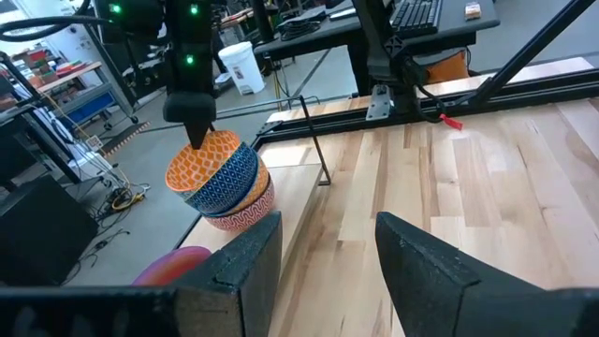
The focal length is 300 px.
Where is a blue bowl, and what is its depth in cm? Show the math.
Position in the image: (223, 191)
Opposite edges: (199, 210), (257, 157)
Apparent size = √((257 - 199)² + (210 - 157)²) = 79 px
Physical size ≈ 10.4 cm
Depth = focal length · physical size / apparent size = 300 · 10.4 / 79 = 39.5 cm
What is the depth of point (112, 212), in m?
2.49
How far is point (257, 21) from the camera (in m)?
1.08
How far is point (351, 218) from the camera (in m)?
0.48
